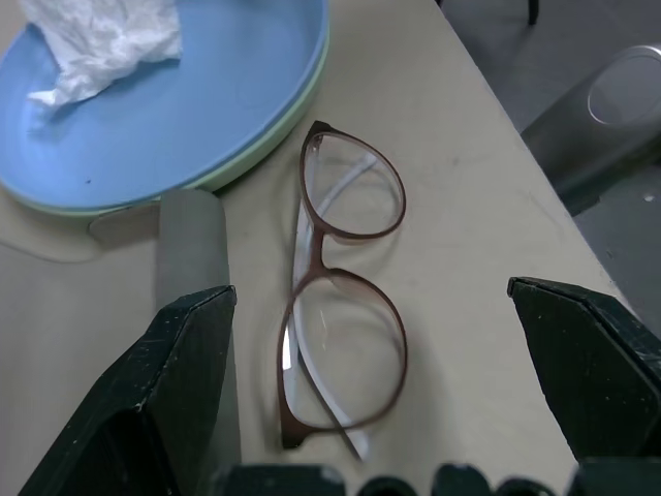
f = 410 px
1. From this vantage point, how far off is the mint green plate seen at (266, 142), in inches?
About 6.5in.
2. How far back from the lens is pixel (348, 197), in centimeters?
About 17.1cm.
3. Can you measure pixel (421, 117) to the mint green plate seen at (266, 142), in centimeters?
About 7.1cm.
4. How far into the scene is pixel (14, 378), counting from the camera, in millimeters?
About 160mm.
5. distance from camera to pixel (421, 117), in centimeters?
About 18.4cm.
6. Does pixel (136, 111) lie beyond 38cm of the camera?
No.
